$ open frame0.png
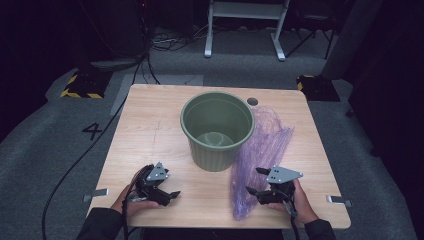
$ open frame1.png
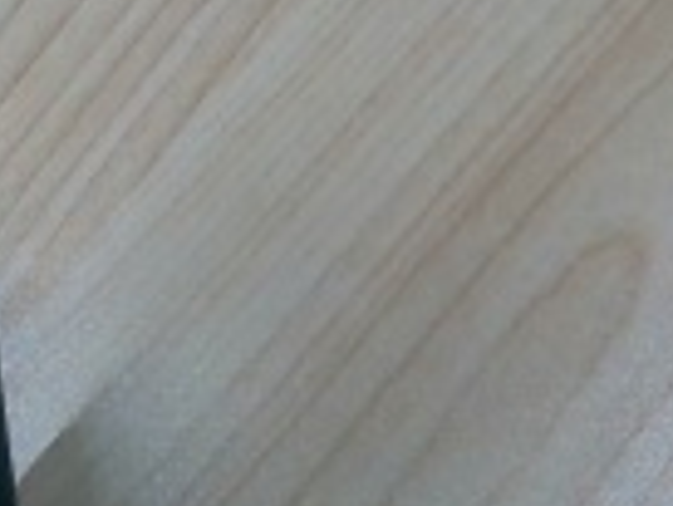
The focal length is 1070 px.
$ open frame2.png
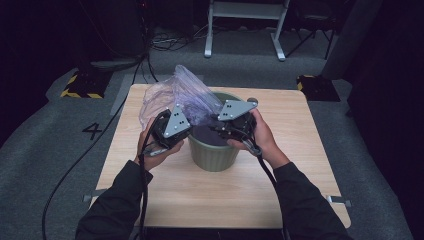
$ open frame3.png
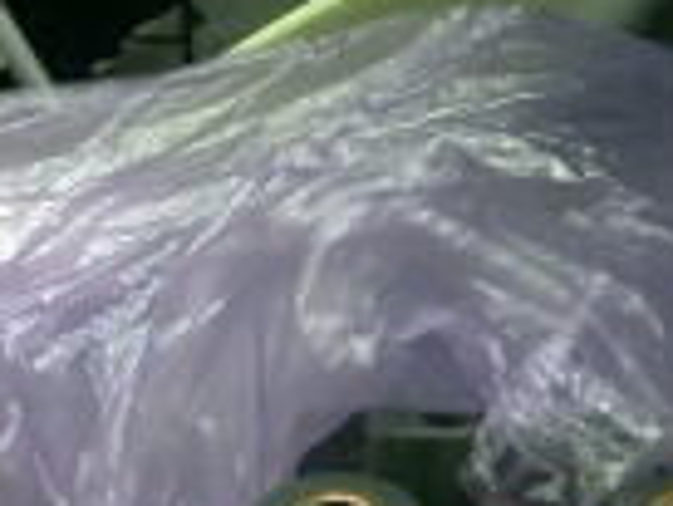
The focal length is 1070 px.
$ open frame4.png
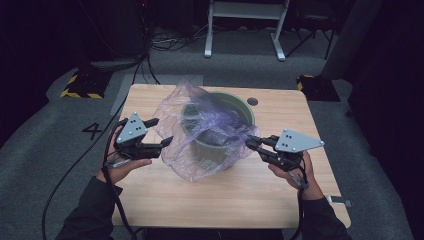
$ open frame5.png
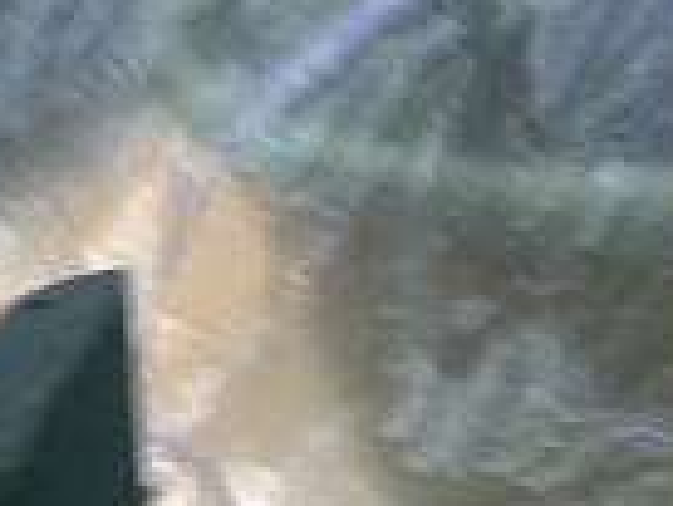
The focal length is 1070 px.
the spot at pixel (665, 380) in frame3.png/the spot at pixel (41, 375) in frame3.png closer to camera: spot at pixel (665, 380) in frame3.png
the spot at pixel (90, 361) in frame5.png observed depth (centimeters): 10
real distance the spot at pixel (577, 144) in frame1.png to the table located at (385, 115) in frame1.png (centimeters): 2
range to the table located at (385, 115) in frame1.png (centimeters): 12
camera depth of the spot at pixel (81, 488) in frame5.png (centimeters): 9
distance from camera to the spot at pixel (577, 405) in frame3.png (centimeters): 9
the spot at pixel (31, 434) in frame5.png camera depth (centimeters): 8
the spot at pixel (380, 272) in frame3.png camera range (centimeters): 10
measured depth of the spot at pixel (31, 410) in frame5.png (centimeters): 8
